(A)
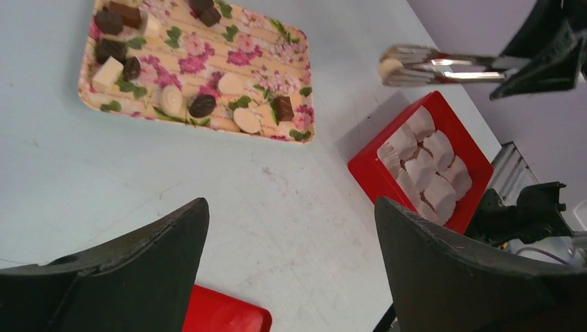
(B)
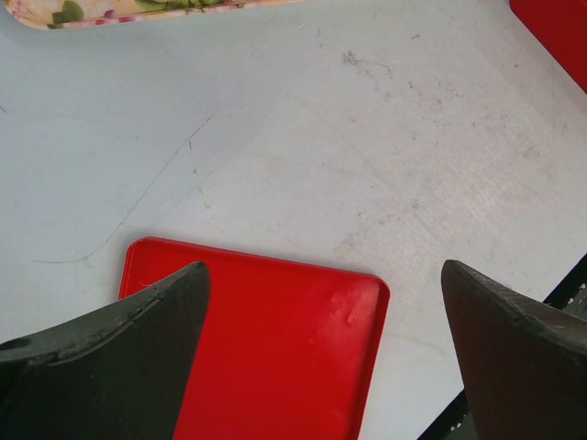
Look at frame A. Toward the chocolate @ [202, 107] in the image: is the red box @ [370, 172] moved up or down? Up
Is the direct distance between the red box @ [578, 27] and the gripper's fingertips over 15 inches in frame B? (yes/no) No
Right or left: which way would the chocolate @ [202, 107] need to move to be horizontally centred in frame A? Right
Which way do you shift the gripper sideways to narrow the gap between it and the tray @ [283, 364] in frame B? Left
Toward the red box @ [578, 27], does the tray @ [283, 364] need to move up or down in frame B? Up
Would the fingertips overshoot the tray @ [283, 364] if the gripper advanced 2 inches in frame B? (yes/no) Yes
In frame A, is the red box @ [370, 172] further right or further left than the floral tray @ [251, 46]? Right
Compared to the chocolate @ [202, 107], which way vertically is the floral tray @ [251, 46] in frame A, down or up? Up
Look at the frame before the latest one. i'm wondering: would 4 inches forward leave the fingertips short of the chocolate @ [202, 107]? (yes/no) Yes
